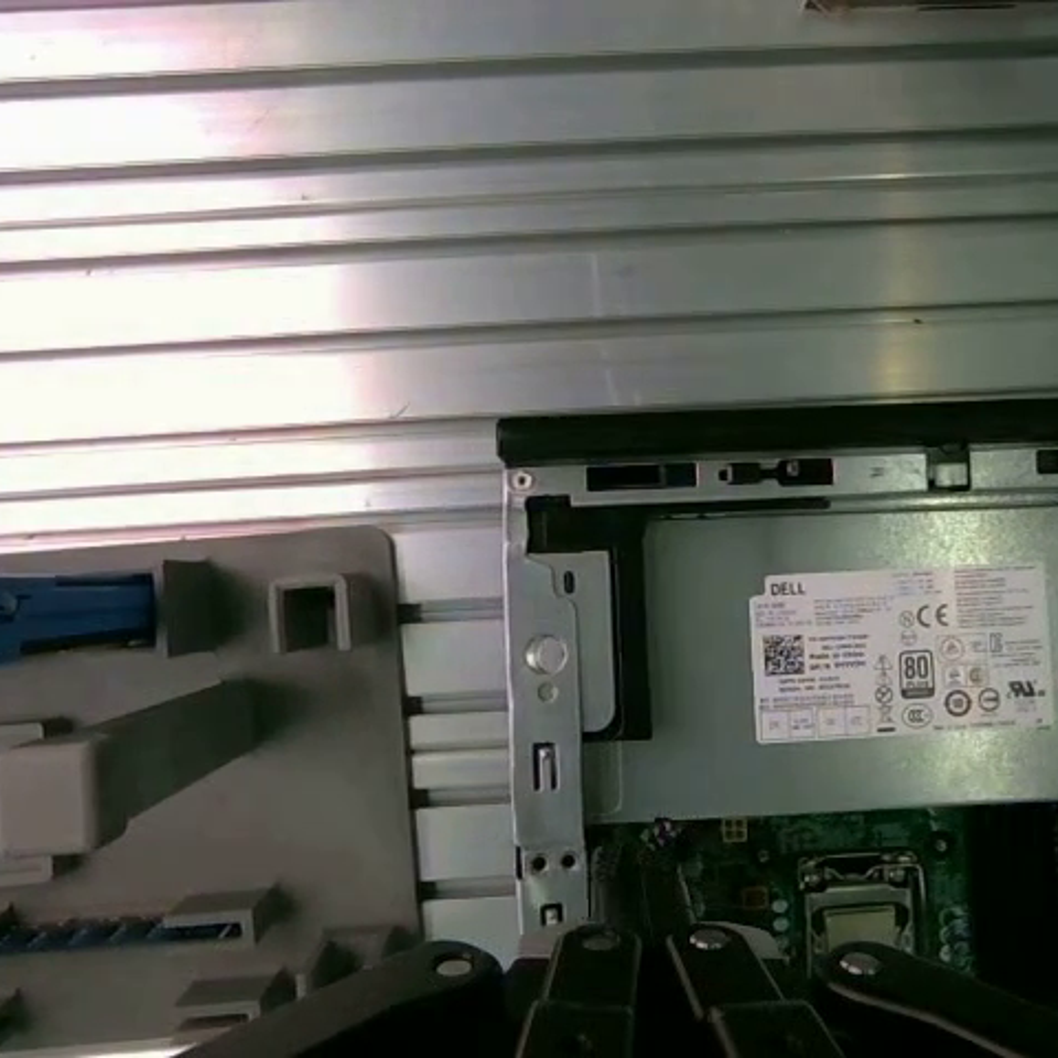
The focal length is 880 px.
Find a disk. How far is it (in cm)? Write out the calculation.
Position in the image: (12, 620)
Edge pixels: (19, 578), (22, 655)
Size in the image = sqrt((22 - 19)^2 + (655 - 578)^2) = 77 px
Real size ≈ 2.3 cm
Depth = focal length * real size / size in the image = 880 * 2.3 / 77 = 26.3 cm
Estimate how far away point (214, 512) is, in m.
0.377
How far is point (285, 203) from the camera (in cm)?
38.1
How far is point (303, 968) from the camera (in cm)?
34.2
